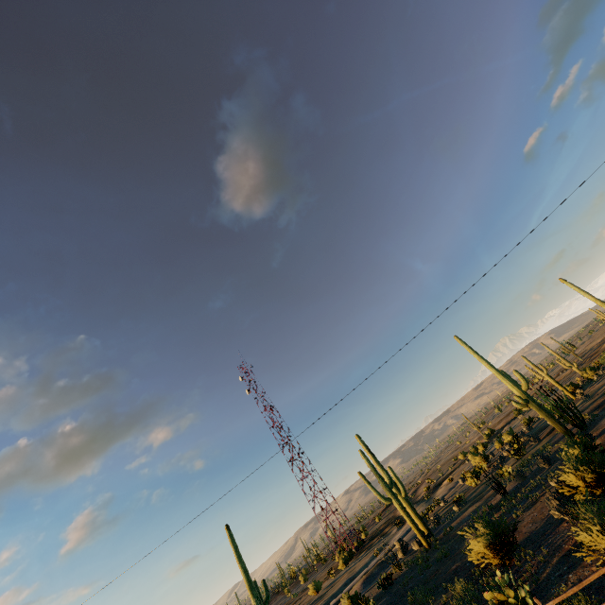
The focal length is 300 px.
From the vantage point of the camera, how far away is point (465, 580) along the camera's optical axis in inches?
558

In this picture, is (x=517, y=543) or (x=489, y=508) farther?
(x=489, y=508)

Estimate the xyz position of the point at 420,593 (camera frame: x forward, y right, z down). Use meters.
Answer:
(15.77, 6.14, 15.16)

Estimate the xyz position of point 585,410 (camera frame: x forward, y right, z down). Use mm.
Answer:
(27422, 25665, 9812)

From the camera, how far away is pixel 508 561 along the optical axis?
12.5 metres

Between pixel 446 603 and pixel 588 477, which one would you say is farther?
pixel 446 603

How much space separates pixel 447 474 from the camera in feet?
250

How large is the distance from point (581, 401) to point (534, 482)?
2245 cm

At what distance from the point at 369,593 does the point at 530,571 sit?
62.7 ft

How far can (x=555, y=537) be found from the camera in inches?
465

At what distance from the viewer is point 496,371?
2489 centimetres

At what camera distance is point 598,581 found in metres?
8.00

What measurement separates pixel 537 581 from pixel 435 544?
14179 millimetres

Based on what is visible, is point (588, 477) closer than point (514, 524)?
Yes

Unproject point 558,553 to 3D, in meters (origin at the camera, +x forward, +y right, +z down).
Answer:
(10.62, 8.98, 8.82)

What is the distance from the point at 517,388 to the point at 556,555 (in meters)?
15.6

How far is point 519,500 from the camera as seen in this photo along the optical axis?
61.6 feet

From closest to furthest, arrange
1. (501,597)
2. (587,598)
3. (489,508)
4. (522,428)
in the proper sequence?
1. (587,598)
2. (501,597)
3. (489,508)
4. (522,428)

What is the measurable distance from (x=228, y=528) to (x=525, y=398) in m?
25.1

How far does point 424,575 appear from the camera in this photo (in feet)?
61.7

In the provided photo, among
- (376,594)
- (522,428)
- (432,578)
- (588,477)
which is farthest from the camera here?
(522,428)

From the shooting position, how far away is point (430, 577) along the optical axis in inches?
706

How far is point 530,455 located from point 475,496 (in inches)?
263
